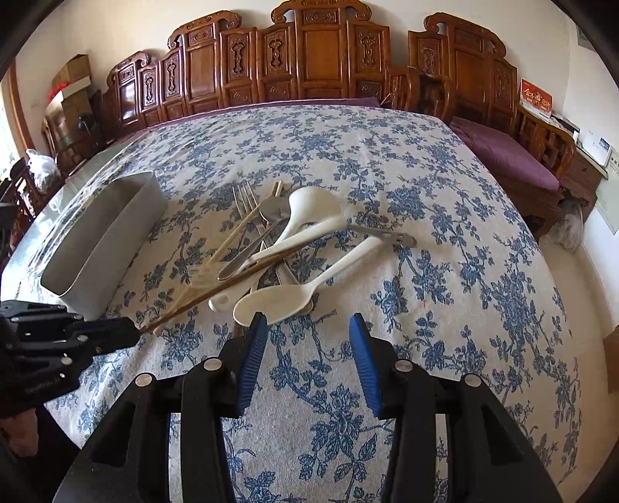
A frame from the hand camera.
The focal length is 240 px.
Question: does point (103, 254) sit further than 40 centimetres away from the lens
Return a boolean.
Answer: false

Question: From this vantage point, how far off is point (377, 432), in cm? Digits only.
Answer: 12.1

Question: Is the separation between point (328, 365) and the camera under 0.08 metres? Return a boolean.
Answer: false

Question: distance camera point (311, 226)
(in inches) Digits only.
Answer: 8.2

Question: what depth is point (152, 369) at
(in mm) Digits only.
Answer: 151

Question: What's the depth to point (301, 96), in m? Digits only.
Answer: 1.045

